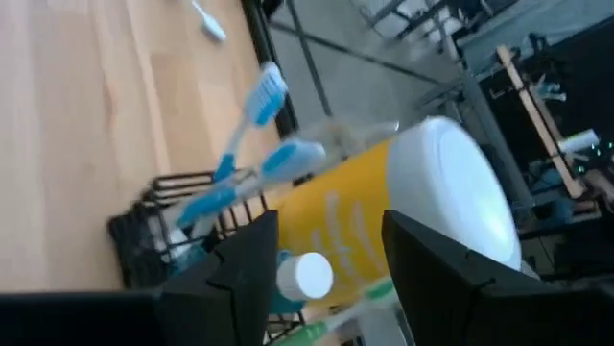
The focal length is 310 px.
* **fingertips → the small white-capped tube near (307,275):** 5 centimetres
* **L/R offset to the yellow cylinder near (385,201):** right 3 centimetres
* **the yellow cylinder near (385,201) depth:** 17 centimetres
